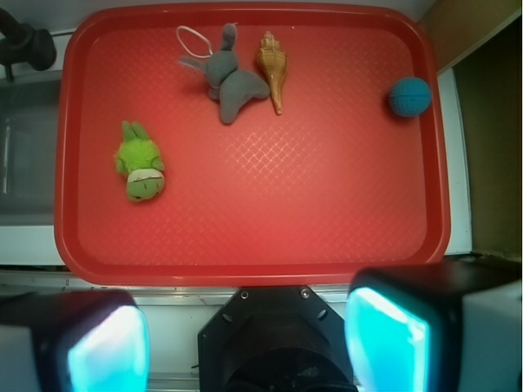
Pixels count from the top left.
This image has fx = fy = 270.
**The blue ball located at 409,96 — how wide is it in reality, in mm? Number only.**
40

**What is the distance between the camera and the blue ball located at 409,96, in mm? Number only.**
249

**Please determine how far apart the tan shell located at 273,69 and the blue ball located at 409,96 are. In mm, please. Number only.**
135

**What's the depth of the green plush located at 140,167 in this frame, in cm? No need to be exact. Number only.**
25

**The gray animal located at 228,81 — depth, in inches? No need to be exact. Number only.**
10

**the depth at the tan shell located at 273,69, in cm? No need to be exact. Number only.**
27

